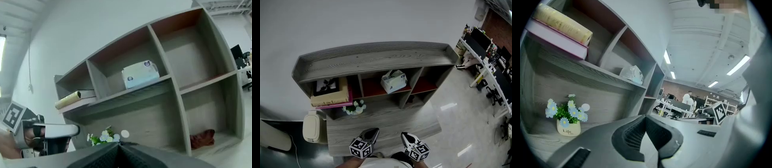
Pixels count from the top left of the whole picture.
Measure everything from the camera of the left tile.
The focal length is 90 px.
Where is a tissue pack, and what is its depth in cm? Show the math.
Position in the image: (140, 74)
Endpoints: (123, 79), (157, 67)
Size in pixels = sqrt((157 - 123)**2 + (79 - 67)**2) = 36 px
Actual size ~ 14.0 cm
Distance from the camera = focal length * actual size / size in pixels = 90 * 14.0 / 36 = 35.0 cm
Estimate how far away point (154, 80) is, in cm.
30.1
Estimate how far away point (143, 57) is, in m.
0.431
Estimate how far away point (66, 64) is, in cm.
68.6
